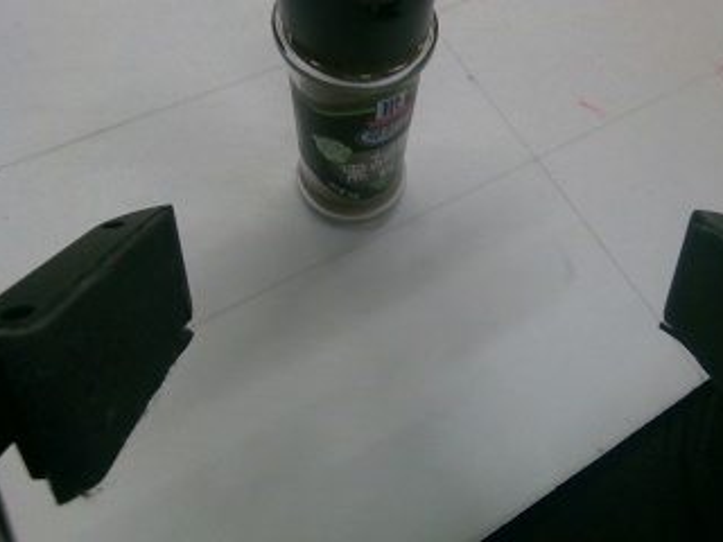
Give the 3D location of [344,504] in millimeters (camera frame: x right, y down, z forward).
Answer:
(-5, 73, 153)

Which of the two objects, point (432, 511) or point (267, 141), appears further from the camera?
point (267, 141)

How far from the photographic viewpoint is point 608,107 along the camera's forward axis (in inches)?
8.51

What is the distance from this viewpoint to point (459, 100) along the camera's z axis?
215 mm

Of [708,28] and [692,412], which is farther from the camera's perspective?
[708,28]

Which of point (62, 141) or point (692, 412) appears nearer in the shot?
point (692, 412)

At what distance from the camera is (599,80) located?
0.222 metres

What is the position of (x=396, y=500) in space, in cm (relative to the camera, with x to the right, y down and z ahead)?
(1.1, 7.2, 15.3)

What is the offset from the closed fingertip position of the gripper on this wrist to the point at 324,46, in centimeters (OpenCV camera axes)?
(-2.1, -4.8, 0.9)

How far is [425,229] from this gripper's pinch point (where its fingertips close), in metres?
0.085

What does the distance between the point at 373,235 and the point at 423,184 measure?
3.1cm

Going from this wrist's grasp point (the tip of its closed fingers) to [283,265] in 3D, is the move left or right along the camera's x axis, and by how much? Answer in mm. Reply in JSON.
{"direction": "left", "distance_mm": 41}

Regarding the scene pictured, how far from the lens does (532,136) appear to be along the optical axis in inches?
8.21

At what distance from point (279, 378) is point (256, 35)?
0.157 m

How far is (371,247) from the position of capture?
187mm

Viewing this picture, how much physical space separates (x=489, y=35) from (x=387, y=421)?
0.185 meters

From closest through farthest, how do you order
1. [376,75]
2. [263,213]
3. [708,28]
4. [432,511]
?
[376,75], [432,511], [263,213], [708,28]

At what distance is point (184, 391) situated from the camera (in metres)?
0.165

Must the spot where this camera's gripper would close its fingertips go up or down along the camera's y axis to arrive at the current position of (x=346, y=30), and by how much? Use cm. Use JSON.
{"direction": "up", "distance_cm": 4.9}

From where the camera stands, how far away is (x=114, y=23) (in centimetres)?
22.7

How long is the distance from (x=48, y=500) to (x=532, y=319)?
166mm

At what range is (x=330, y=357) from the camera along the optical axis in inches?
6.71

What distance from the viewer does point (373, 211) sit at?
0.184 m

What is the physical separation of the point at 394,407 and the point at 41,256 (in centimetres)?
13.6

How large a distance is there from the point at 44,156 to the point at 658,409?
249 mm

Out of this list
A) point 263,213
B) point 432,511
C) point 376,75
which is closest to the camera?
point 376,75

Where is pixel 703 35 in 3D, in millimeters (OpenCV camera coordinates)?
(174, -120, 235)
